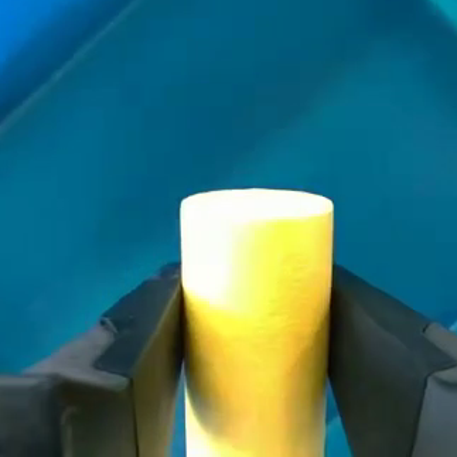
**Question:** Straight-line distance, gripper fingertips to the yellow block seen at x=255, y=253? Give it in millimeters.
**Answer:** 31 millimeters

